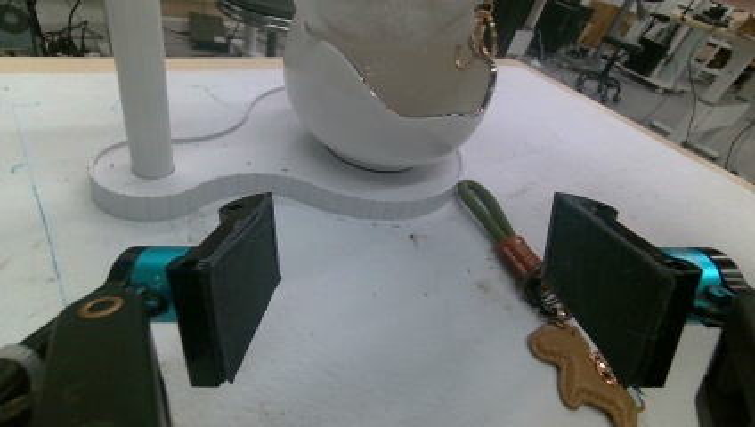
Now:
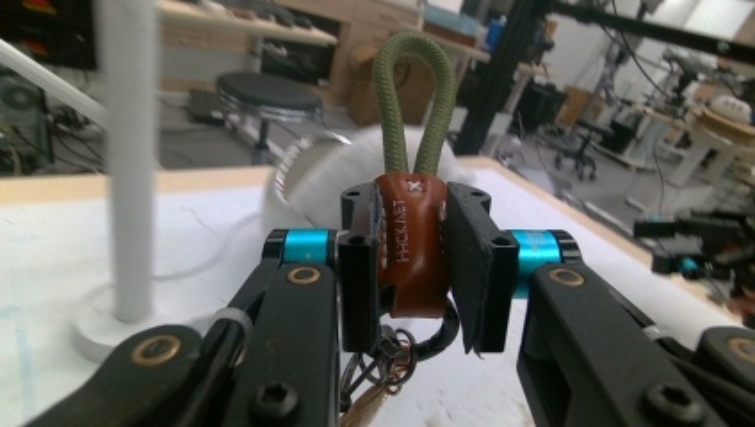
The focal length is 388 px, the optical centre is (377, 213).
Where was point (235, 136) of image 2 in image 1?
hidden
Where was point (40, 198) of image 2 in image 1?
[36, 70]
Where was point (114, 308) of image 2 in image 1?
[131, 165]
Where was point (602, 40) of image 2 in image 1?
out of view
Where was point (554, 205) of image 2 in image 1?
[591, 102]
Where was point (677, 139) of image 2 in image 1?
[711, 58]
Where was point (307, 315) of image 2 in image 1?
on the gripper
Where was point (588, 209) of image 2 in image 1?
hidden
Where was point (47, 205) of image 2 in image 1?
[45, 76]
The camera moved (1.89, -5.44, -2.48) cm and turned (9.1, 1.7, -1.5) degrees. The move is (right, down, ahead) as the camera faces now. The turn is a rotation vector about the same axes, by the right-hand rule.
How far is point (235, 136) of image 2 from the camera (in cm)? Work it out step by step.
In image 1: hidden, so can't triangulate
Depth ~ 210.2 cm
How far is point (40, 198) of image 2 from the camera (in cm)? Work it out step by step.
In image 1: (36, 70)
Lens distortion: small
With the camera's turn undone = (36, 70) rotated by (-9.1, -1.7, 1.5) degrees = (35, 125)
Parallax in y = 125 - 198 = -73 px
Pixels from centre = 125 - 213 = -88 px
Depth = (focal length * move down - pixels from centre * move ahead) / parallax = (388 * (-5.44) - (-88) * (-2.48)) / (-73) = (-2110.72 - 218.24) / (-73) = -2328.96 / (-73) = 31.9 cm
